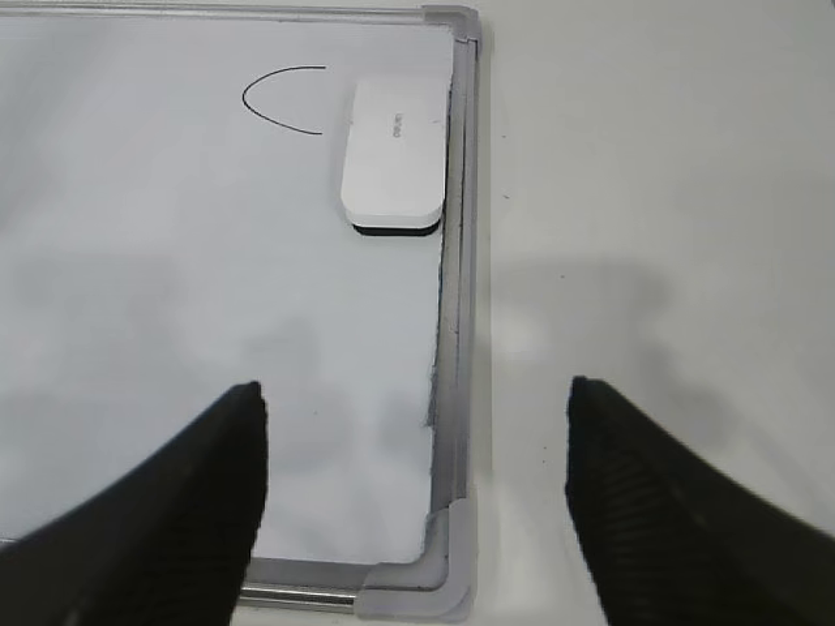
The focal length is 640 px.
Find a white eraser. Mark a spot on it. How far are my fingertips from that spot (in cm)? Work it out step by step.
Where the fingertips would meet: at (414, 423), depth ~ 12.1 cm
White eraser: at (395, 155), depth ~ 39.6 cm
Ahead = object depth - fingertip depth = 39.6 - 12.1 = 27.5 cm
Right of the fingertips ~ -1.4 cm
Down from the fingertips ~ -10.8 cm
Distance = sqrt(ahead**2 + right**2 + down**2) = sqrt(27.5**2 + (-1.4)**2 + (-10.8)**2) = 29.6 cm
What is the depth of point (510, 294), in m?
0.38
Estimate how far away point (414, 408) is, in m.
0.33
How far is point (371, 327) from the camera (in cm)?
35.9
